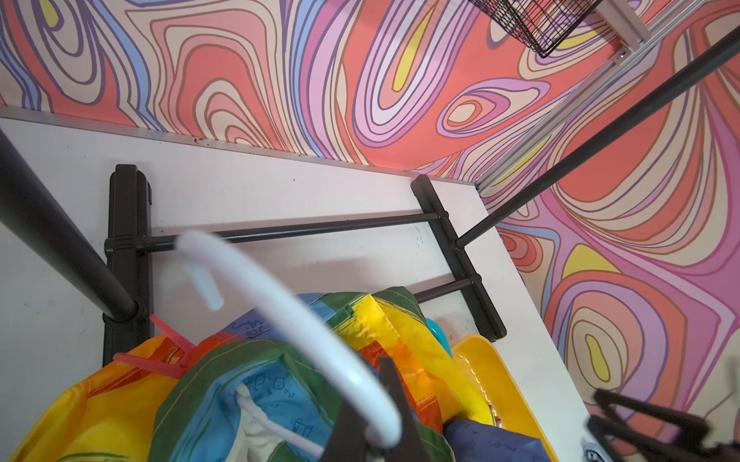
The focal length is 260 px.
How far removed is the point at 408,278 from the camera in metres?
0.524

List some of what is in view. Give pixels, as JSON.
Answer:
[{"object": "hanger", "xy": [289, 304]}]

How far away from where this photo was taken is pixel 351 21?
0.407 m

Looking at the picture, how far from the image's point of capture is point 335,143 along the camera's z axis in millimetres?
588

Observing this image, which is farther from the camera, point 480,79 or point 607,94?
point 607,94

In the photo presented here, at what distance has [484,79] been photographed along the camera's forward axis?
0.557 metres

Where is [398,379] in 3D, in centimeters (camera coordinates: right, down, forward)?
(0.9, 4.8, 8.7)

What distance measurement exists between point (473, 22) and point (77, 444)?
640 millimetres

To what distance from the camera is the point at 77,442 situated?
13.3cm

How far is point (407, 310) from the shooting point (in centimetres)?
32.2

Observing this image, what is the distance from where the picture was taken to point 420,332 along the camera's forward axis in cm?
29.8

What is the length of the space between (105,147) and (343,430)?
1.742 ft

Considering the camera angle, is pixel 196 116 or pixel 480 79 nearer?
pixel 196 116

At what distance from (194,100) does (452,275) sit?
1.921 feet

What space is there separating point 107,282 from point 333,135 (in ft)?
1.466

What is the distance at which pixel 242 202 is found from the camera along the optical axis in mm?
442

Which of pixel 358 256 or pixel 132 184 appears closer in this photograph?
pixel 132 184

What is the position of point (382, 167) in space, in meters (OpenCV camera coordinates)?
(0.030, -0.151, 0.693)
